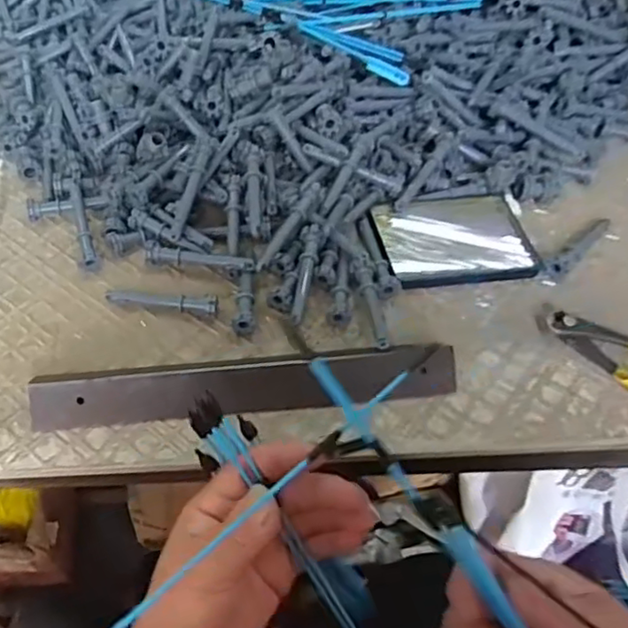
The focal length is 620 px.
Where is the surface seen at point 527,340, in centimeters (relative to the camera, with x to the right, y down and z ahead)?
(15.9, 2.6, 54.6)

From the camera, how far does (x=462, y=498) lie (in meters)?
1.028

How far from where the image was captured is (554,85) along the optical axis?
0.731 m

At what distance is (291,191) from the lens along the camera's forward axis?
1.897 ft

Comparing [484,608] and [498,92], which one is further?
[498,92]

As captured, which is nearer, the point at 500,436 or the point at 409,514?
the point at 500,436

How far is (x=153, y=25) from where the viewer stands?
69.6cm

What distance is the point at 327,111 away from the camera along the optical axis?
61.5cm

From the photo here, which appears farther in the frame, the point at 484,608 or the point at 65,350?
the point at 65,350

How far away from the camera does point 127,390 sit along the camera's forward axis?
43.5cm

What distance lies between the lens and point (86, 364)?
0.462m

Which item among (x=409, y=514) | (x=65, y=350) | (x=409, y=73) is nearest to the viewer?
(x=65, y=350)

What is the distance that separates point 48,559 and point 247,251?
652mm

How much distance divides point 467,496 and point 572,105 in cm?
56.8

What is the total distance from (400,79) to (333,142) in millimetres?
130

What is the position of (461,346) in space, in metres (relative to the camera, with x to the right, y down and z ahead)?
(0.108, 0.030, 0.534)

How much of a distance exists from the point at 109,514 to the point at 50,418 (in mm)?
690

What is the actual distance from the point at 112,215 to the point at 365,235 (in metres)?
0.229

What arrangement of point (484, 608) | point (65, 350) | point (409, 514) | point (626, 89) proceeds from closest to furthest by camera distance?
1. point (484, 608)
2. point (65, 350)
3. point (626, 89)
4. point (409, 514)

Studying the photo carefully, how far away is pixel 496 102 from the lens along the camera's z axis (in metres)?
0.686

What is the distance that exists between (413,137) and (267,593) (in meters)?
0.498

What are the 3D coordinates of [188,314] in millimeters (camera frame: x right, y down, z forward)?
(-109, 3, 511)

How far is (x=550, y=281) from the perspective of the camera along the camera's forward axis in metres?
0.594
